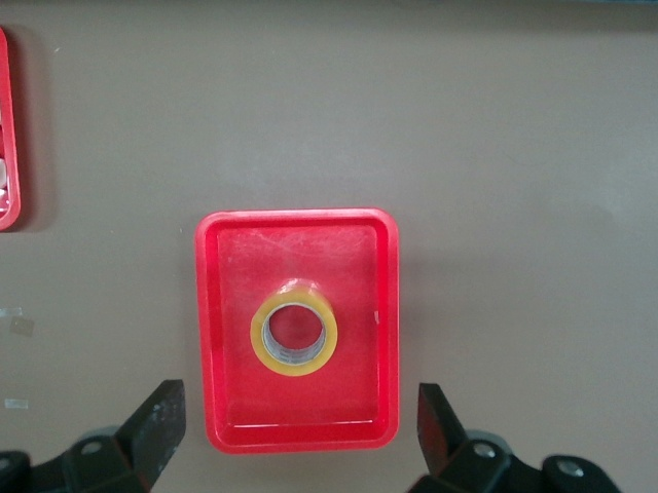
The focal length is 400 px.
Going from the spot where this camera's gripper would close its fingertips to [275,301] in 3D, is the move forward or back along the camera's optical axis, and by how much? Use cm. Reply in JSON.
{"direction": "forward", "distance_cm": 34.3}

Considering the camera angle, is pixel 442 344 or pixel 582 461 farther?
pixel 442 344

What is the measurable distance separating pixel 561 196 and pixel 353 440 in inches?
17.67

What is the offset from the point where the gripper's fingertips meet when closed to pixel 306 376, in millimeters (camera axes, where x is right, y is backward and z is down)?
(-24, -402, 123)

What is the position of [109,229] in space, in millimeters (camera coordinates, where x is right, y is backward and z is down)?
(-303, -539, -25)

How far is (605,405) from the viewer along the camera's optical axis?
585 mm

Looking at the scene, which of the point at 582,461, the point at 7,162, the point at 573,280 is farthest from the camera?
the point at 573,280

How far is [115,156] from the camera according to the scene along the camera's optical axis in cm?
53.0

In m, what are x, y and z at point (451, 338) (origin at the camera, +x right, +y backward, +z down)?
(0.172, -0.568, 0.129)

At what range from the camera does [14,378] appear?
55.4 cm

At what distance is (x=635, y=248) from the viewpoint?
1.853 ft

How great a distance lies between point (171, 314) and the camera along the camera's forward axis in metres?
0.553

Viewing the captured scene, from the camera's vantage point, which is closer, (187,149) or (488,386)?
(187,149)

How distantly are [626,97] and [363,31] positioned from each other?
1.230ft

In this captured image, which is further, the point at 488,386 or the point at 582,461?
the point at 488,386

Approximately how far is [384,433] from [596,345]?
337mm

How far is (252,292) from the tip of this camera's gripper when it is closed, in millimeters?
401

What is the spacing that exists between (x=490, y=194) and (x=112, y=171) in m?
0.517

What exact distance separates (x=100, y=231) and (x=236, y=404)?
30.6 cm

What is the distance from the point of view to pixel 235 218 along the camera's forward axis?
52.0 cm

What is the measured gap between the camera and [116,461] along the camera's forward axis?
4.11 inches

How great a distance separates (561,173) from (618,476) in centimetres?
46.5

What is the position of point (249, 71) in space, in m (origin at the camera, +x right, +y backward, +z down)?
(-0.109, -0.526, -0.235)

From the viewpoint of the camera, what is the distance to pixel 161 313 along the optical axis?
552 millimetres

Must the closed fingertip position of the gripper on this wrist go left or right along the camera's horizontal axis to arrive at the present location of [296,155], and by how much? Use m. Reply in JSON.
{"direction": "left", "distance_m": 0.036}

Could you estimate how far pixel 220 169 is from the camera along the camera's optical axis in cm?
53.6

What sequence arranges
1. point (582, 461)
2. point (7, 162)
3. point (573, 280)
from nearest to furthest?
point (582, 461) → point (7, 162) → point (573, 280)
